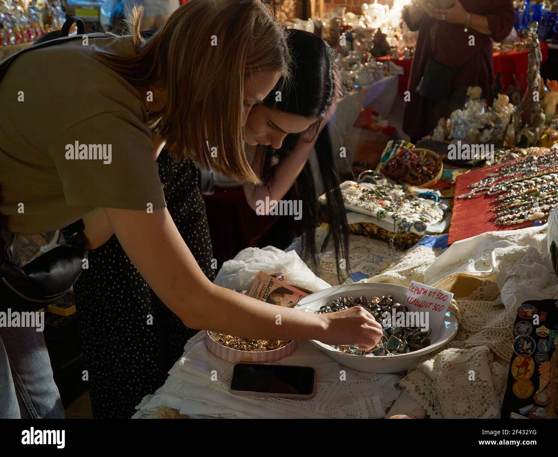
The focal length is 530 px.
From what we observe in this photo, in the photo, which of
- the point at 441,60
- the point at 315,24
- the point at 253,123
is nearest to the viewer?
the point at 253,123

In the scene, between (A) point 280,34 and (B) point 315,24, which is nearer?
(A) point 280,34

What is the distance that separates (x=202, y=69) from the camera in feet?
2.79

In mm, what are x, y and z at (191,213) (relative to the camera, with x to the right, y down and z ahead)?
(-253, -44, 1522)

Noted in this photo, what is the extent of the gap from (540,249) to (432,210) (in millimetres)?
760

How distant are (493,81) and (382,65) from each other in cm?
105

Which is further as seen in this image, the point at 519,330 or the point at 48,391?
the point at 48,391

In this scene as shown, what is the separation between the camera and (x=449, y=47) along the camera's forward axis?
341cm

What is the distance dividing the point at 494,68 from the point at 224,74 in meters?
4.07

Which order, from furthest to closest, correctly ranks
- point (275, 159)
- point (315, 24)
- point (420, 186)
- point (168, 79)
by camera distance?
point (315, 24) > point (420, 186) > point (275, 159) > point (168, 79)

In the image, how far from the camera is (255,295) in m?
1.30

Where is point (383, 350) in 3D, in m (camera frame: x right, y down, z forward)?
(0.21, 0.24, 1.06)

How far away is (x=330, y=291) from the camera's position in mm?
1239

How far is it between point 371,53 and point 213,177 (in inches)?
107

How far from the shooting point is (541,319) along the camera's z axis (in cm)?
89

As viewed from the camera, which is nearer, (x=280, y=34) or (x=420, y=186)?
(x=280, y=34)

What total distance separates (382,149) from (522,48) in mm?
2030

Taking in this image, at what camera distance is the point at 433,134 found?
120 inches

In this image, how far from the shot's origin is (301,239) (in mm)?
1924

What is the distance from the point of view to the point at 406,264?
157cm

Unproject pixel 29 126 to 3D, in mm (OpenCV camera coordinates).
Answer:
(-394, -161, 837)

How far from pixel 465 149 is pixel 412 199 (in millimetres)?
639

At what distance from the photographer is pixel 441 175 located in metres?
2.39
